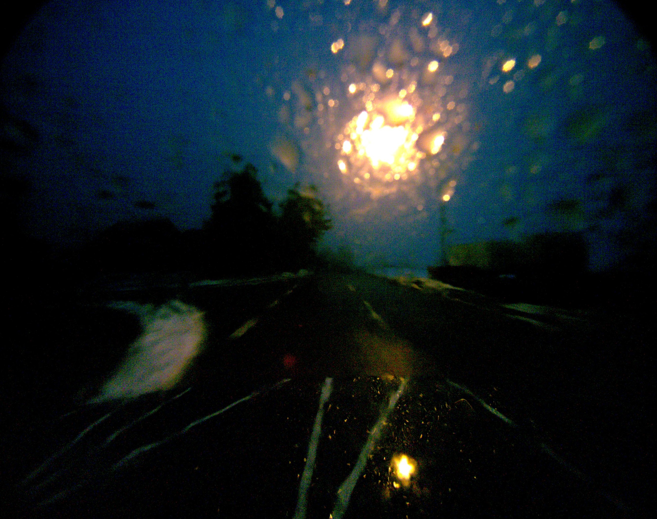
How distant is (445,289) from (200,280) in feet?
63.3

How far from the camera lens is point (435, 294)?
394 inches

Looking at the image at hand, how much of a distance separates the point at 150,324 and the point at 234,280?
49.5ft

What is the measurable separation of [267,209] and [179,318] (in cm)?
2263

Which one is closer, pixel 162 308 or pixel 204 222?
pixel 162 308

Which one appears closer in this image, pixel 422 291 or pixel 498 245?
pixel 422 291

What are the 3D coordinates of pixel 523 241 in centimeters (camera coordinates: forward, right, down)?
(1395, 1169, -124)

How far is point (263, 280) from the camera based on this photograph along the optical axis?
71.4 feet

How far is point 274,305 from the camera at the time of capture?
8.57 meters

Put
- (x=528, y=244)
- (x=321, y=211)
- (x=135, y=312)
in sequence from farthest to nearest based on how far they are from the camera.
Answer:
(x=321, y=211), (x=528, y=244), (x=135, y=312)

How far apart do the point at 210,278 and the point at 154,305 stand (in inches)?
454

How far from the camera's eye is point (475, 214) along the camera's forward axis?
133cm

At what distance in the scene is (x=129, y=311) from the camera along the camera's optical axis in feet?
27.1

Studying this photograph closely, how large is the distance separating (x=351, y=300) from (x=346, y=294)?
1805 mm

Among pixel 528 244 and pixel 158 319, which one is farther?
pixel 528 244

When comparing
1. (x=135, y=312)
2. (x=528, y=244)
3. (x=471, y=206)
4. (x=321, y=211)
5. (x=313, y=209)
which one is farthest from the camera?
(x=321, y=211)

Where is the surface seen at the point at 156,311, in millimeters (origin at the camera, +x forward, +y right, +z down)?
(7513, -5658, 1611)

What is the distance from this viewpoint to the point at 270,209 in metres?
27.3

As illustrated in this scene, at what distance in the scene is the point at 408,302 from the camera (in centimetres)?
842

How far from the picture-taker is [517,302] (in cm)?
1151

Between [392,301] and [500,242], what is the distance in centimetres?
1028

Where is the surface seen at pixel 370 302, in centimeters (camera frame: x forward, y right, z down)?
(854, 153, 150)

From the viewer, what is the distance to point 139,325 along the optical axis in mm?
6569
